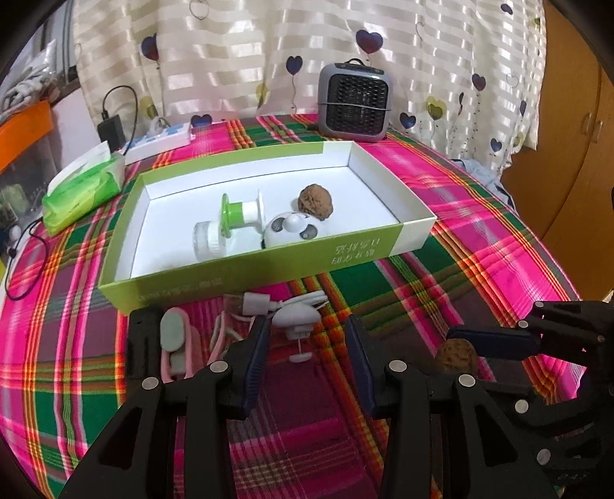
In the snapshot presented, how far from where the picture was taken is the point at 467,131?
61.1cm

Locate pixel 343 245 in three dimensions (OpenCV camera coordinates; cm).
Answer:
(2.3, -0.9, 14.5)

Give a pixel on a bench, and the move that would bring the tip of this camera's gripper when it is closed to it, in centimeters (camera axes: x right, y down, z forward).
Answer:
(479,214), offset (21.6, -9.2, 10.4)

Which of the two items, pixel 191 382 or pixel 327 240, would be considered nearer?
pixel 191 382

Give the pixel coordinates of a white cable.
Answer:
(310,298)

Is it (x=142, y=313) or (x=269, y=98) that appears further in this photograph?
(x=269, y=98)

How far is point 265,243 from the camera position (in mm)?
166

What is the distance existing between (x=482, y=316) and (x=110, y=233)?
0.34 metres

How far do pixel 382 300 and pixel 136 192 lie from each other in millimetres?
233

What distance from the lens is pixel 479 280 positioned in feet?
0.54

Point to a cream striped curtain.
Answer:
[230,57]

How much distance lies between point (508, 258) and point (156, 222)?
1.187 ft

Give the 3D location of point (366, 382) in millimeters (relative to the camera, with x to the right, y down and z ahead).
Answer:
(21, 43, 74)

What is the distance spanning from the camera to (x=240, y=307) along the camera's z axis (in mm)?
129

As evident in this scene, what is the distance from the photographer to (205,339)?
12.4 cm

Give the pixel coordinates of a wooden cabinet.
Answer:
(576,153)

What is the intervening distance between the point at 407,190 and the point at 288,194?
112 mm

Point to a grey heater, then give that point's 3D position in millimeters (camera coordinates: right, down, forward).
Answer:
(354, 102), at (74, -242, 299)

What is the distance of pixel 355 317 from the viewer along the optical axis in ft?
0.37

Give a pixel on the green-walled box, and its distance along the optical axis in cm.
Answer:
(215,282), 13.1 cm

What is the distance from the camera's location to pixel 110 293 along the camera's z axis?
106 mm

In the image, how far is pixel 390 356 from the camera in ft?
0.27

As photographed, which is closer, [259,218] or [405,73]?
[259,218]
